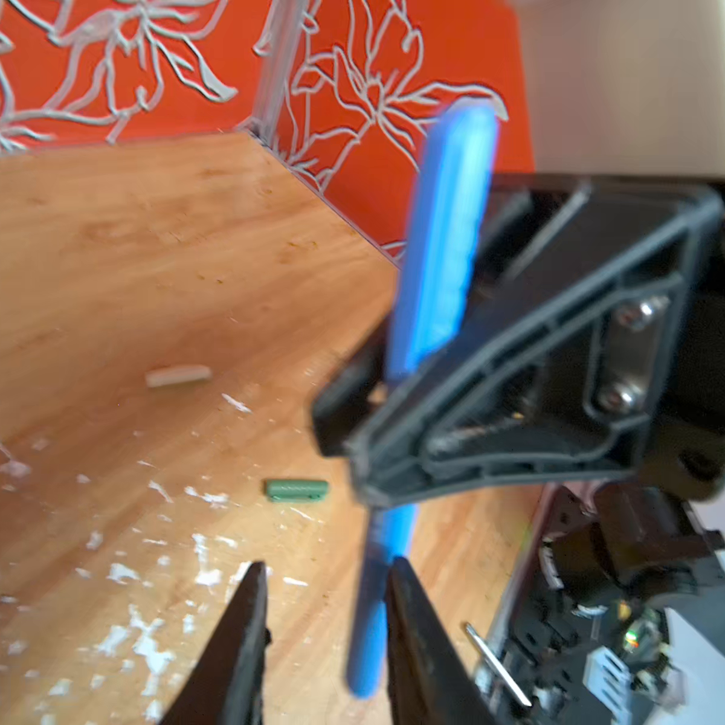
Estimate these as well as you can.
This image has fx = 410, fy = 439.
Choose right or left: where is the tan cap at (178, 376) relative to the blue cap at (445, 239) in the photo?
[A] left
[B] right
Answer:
A
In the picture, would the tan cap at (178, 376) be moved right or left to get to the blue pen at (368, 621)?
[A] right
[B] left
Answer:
A
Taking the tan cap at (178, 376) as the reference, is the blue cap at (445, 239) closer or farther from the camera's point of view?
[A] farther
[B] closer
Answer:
B
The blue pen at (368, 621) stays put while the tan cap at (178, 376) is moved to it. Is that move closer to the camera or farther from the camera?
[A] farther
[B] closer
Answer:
B
